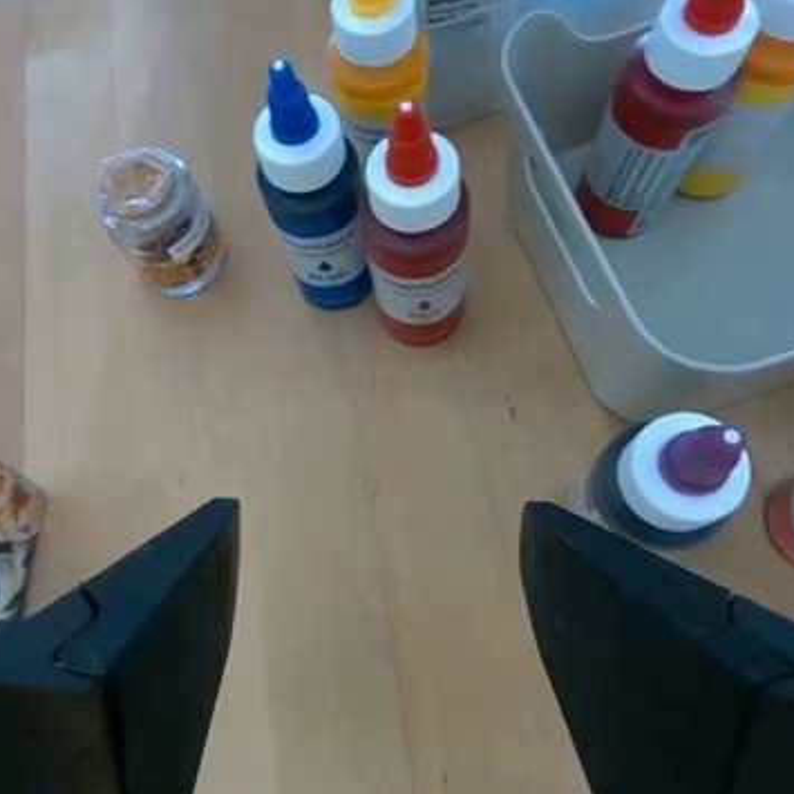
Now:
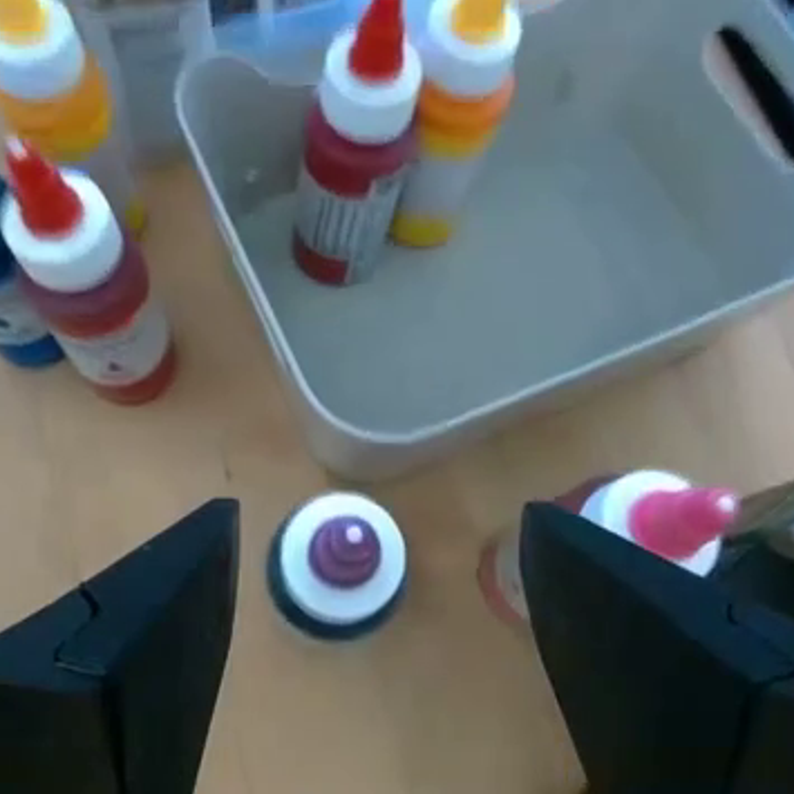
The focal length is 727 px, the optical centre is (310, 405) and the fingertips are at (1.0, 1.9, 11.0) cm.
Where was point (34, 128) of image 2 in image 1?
[370, 92]
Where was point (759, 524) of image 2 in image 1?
out of view
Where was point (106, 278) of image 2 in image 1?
[444, 221]
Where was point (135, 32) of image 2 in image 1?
out of view
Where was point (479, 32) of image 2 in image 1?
out of view
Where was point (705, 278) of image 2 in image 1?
out of view
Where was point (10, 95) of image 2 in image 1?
[353, 63]
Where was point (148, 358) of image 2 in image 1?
[453, 300]
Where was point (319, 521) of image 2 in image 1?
[671, 433]
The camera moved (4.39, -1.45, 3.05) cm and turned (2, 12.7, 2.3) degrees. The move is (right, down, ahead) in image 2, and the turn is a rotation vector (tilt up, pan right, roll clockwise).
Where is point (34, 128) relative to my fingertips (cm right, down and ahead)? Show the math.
Same point in image 1: (370, 92)
Lens distortion: small
With the camera's turn undone = (370, 92) rotated by (-2, -12.7, -2.3) degrees = (196, 120)
Shift in x = 196 - 34 = 162 px
Pixels from centre = 196 - 310 = -114 px
Depth = (focal length * move right - pixels from centre * move ahead) / shift = (727 * 4.39 - (-114) * 3.05) / 162 = (3191.53 - (-347.7)) / 162 = 3539.23 / 162 = 21.8 cm
Right of the camera = (x - centre x) * depth / focal length = (34 - 310) * 21.8 / 727 = -8.3 cm
Down from the camera = (y - centre y) * depth / focal length = (128 - 405) * 21.8 / 727 = -8.3 cm
Offset = (right, down, depth) - fingertips = (-8.3, -8.3, 21.8) - (1.0, 1.9, 11.0) = (-9.3, -10.2, 10.8) cm
Is that point where the fingertips would close? no
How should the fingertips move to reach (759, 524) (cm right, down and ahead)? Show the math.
Same point in image 1: out of view, so can't triangulate
Depth by eye: about 19.4 cm
Right of the camera = (x - centre x) * depth / focal length = (759 - 310) * 19.4 / 727 = 12.0 cm
Down from the camera = (y - centre y) * depth / focal length = (524 - 405) * 19.4 / 727 = 3.2 cm
Offset = (right, down, depth) - fingertips = (12.0, 3.2, 19.4) - (1.0, 1.9, 11.0) = (11.0, 1.3, 8.4) cm
Is that point where the fingertips would close? no
